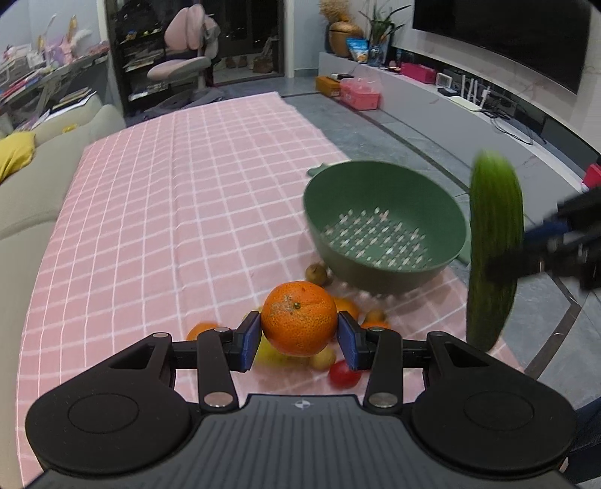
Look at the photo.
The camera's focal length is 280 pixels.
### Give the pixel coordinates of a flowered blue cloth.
I don't see a flowered blue cloth.

### Give a pixel on a low TV bench, and its distance along the optical axis in cm.
(470, 113), 118.0 centimeters

### Depth order question: does the small brownish fruit located at (317, 273) come after the spot at pixel (527, 321) going away from the camera?
no

### Determine the distance from the spot at pixel (432, 161) to the green colander located at (338, 196). Report lengths in cm.
122.6 centimeters

